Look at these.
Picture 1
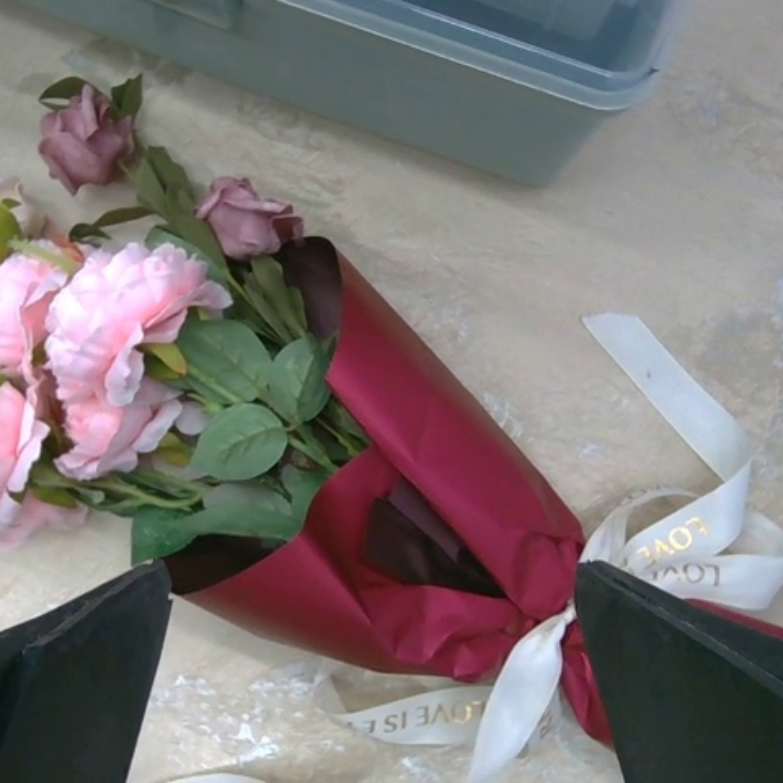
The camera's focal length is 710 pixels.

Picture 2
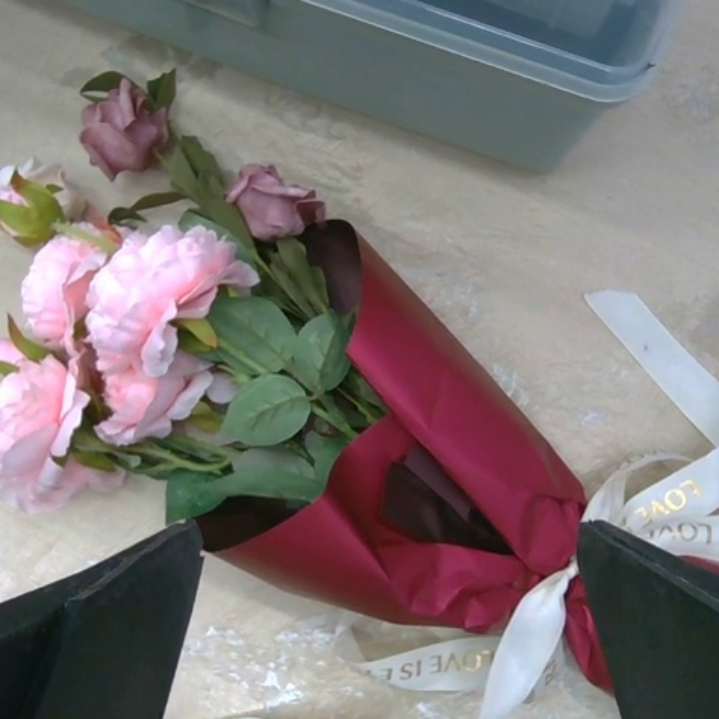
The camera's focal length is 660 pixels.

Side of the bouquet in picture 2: left.
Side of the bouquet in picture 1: left.
